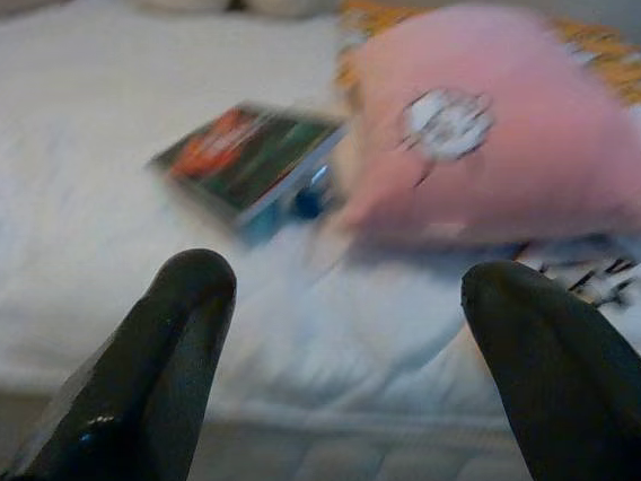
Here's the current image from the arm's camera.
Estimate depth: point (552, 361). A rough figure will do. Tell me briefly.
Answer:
7 cm or so.
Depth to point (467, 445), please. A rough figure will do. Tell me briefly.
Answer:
Somewhere near 39 cm.
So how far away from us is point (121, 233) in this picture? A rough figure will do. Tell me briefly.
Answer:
Maybe 43 cm.
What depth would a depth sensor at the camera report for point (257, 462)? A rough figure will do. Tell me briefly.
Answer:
Its depth is about 41 cm.
